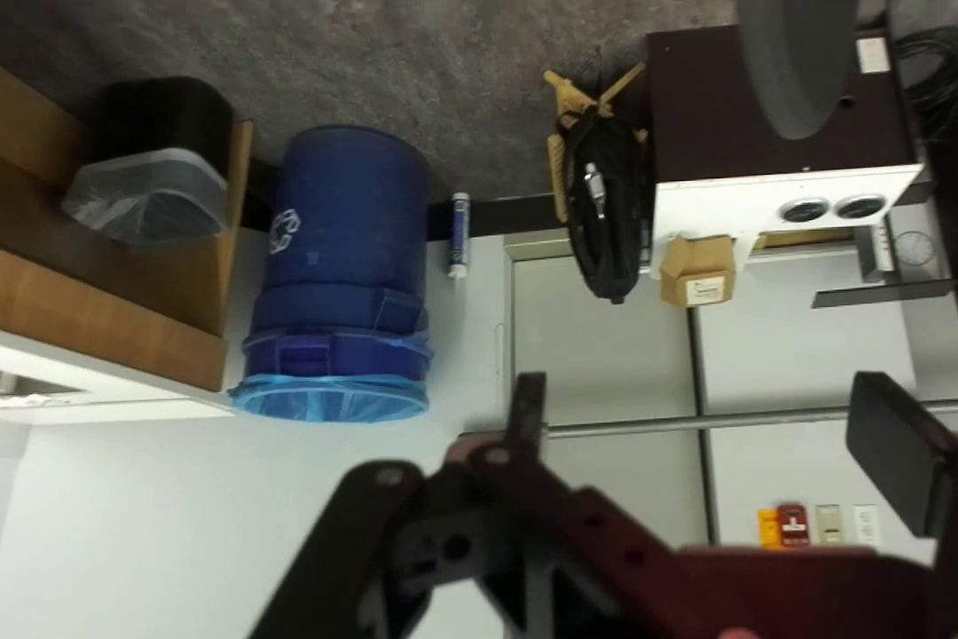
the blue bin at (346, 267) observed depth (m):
2.13
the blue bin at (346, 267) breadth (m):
0.52
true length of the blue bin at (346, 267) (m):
1.03
